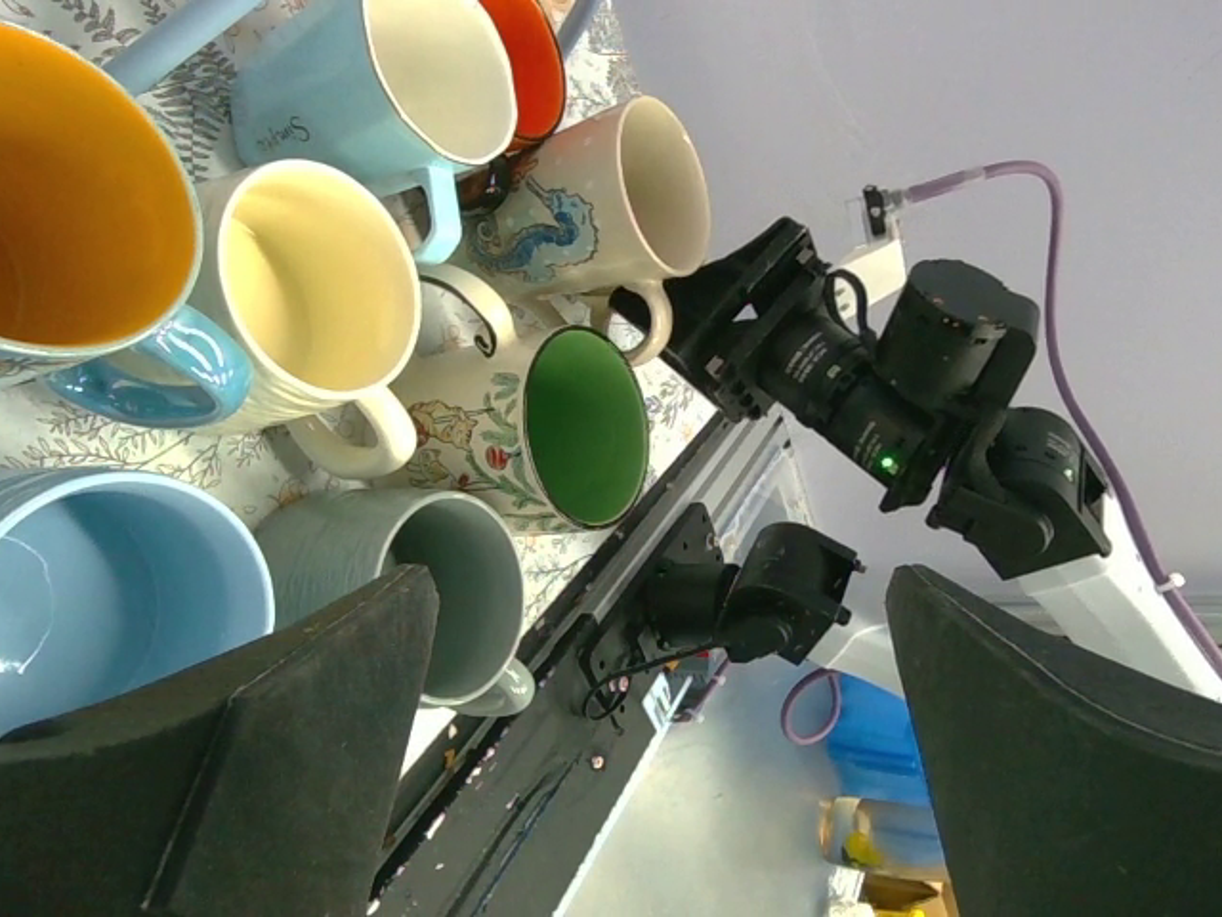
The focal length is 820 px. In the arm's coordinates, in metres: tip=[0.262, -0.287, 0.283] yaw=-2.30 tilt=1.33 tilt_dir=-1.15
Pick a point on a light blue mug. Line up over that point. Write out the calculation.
Light blue mug: at (373, 85)
Where the gripper would land: (16, 604)
Error right in the picture ≈ 0.043 m
Error up in the picture ≈ 0.192 m
Picture right, in the arm's axes = (cos(yaw), sin(yaw)) = (cos(-2.30), sin(-2.30)) = (-0.666, -0.746)
Picture up, in the arm's axes = (-sin(yaw), cos(yaw)) = (0.746, -0.666)
Move = error right × picture right + error up × picture up = 0.043 × (-0.666, -0.746) + 0.192 × (0.746, -0.666) = (0.115, -0.160) m
Goal = tip + move = (0.262, -0.287) + (0.115, -0.160) = (0.377, -0.447) m
Length of the move = √(0.115² + (-0.160)²) = 0.197 m
Lined up to begin with (within 0.02 m)? 0.197 ≥ 0.02, so no
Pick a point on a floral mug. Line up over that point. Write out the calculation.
Floral mug: at (524, 405)
Where the gripper would land: (16, 604)
Error right in the picture ≈ 0.138 m
Error up in the picture ≈ 0.091 m
Picture right, in the arm's axes = (cos(yaw), sin(yaw)) = (cos(-2.30), sin(-2.30)) = (-0.666, -0.746)
Picture up, in the arm's axes = (-sin(yaw), cos(yaw)) = (0.746, -0.666)
Move = error right × picture right + error up × picture up = 0.138 × (-0.666, -0.746) + 0.091 × (0.746, -0.666) = (-0.024, -0.164) m
Goal = tip + move = (0.262, -0.287) + (-0.024, -0.164) = (0.238, -0.451) m
Length of the move = √((-0.024)² + (-0.164)²) = 0.166 m
Lined up to begin with (within 0.02 m)? 0.166 ≥ 0.02, so no
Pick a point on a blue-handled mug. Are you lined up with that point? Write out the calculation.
Blue-handled mug: at (29, 214)
Where the gripper would land: (16, 604)
Error right in the picture ≈ -0.033 m
Error up in the picture ≈ 0.119 m
Picture right, in the arm's axes = (cos(yaw), sin(yaw)) = (cos(-2.30), sin(-2.30)) = (-0.666, -0.746)
Picture up, in the arm's axes = (-sin(yaw), cos(yaw)) = (0.746, -0.666)
Move = error right × picture right + error up × picture up = -0.033 × (-0.666, -0.746) + 0.119 × (0.746, -0.666) = (0.111, -0.055) m
Goal = tip + move = (0.262, -0.287) + (0.111, -0.055) = (0.373, -0.342) m
Length of the move = √(0.111² + (-0.055)²) = 0.124 m
Lined up (within 0.02 m)? 0.124 ≥ 0.02, so no
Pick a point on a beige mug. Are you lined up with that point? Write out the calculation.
Beige mug: at (598, 228)
Where the gripper would land: (16, 604)
Error right in the picture ≈ 0.167 m
Error up in the picture ≈ 0.187 m
Picture right, in the arm's axes = (cos(yaw), sin(yaw)) = (cos(-2.30), sin(-2.30)) = (-0.666, -0.746)
Picture up, in the arm's axes = (-sin(yaw), cos(yaw)) = (0.746, -0.666)
Move = error right × picture right + error up × picture up = 0.167 × (-0.666, -0.746) + 0.187 × (0.746, -0.666) = (0.028, -0.249) m
Goal = tip + move = (0.262, -0.287) + (0.028, -0.249) = (0.290, -0.536) m
Length of the move = √(0.028² + (-0.249)²) = 0.251 m
Lined up (within 0.02 m)? 0.251 ≥ 0.02, so no
